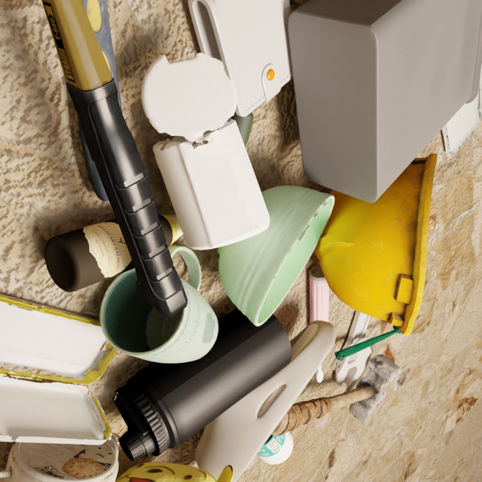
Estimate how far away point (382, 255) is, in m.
0.666
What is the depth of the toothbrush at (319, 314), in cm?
85.6
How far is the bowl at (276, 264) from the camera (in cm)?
62.2
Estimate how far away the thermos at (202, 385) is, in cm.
65.1
